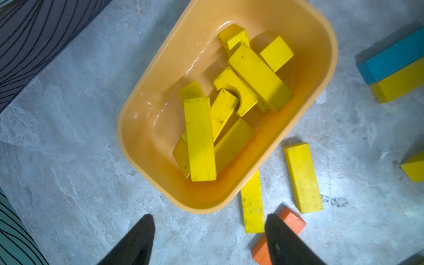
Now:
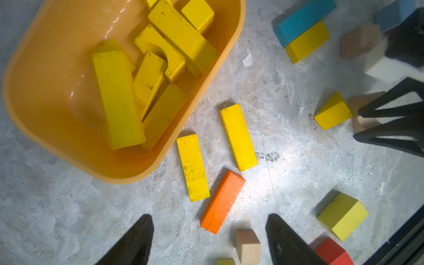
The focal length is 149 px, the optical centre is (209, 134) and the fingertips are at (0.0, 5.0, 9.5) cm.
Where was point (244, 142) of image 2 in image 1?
[309, 184]
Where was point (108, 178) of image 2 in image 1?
[179, 203]
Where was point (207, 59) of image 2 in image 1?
[282, 101]
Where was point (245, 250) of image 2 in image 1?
out of view
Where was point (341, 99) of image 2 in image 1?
out of view
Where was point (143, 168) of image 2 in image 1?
[213, 202]
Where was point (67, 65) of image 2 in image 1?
[155, 99]
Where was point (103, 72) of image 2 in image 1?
[190, 115]
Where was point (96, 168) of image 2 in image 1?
[167, 189]
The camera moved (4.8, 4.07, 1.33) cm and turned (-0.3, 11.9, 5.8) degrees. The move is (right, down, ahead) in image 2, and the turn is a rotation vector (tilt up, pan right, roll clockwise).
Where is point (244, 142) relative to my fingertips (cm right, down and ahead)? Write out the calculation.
Match in image 1: (309, 184)
Lens distortion: small
Without the rotation = (309, 184) rotated by (0.3, -11.9, -5.8) degrees = (273, 170)
Disparity in x = 273 - 244 = 29 px
Pixels from centre = 273 - 209 = 64 px
Depth = (focal length * move right - pixels from centre * move ahead) / disparity = (149 * 4.8 - 64 * 1.33) / 29 = (715.2 - 85.12) / 29 = 630.08 / 29 = 21.7 cm
Right of the camera = (x - centre x) * depth / focal length = (244 - 209) * 21.7 / 149 = 5.1 cm
Down from the camera = (y - centre y) * depth / focal length = (142 - 134) * 21.7 / 149 = 1.2 cm
Offset = (right, down, depth) - fingertips = (5.1, 1.2, 21.7) - (0.0, 5.0, 9.5) = (5.1, -3.8, 12.2) cm
Between the fingers? no
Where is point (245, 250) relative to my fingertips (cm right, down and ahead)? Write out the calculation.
Match in image 1: out of view, so can't triangulate
Depth by eye ~ 21.0 cm
Right of the camera ~ 5.1 cm
Down from the camera ~ 15.3 cm
Offset = (right, down, depth) - fingertips = (5.1, 15.3, 21.0) - (0.0, 5.0, 9.5) = (5.1, 10.3, 11.5) cm
Between the fingers? no
